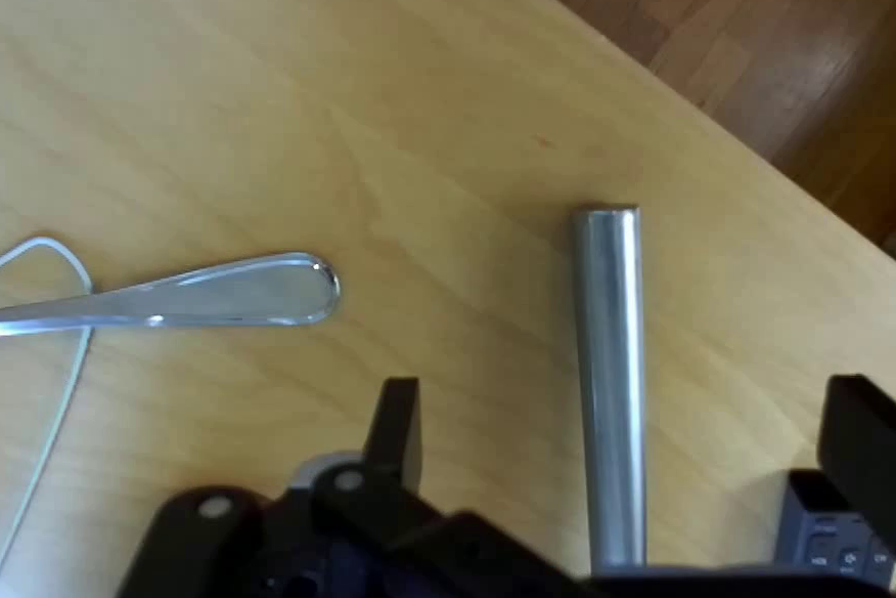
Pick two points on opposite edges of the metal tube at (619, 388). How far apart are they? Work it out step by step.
Actual size ≈ 2.1 cm
Edges: (581, 390), (643, 388)
Apparent size = √((643 - 581)² + (390 - 388)²) = 62 px
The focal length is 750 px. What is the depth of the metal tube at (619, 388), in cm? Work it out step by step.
Distance from the camera = focal length · actual size / apparent size = 750 · 2.1 / 62 = 25.4 cm
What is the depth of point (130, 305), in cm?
23.7
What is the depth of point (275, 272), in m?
0.24
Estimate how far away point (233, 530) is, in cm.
10.1
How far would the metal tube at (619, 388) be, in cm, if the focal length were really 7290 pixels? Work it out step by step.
Distance from the camera = focal length · actual size / apparent size = 7290 · 2.1 / 62 = 246.9 cm
